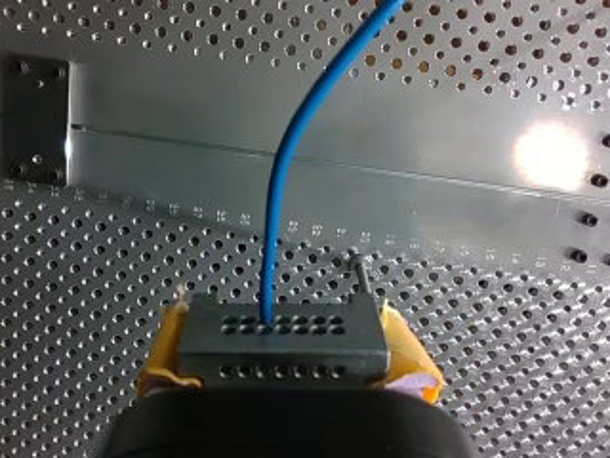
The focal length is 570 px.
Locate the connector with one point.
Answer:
(283, 338)

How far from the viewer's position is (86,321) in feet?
1.621

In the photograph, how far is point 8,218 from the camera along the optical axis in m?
0.474

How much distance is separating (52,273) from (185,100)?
0.190 m

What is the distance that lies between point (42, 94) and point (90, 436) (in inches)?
12.14

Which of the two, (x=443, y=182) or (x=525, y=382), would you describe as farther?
(x=525, y=382)

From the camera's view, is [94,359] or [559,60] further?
[94,359]

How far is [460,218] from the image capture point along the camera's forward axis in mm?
464

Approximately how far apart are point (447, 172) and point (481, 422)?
22.1 centimetres

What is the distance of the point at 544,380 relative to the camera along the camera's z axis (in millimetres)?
494

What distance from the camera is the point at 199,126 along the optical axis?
0.453m

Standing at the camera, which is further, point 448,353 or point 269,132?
point 448,353

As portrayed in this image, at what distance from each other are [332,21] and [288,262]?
0.621 feet

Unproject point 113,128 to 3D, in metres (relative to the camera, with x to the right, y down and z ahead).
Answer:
(-0.153, -0.080, 0.455)

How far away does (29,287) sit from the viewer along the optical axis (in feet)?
1.610

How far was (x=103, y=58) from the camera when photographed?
1.452 ft

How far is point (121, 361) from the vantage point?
502mm

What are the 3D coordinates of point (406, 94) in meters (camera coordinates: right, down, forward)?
(0.077, -0.102, 0.443)
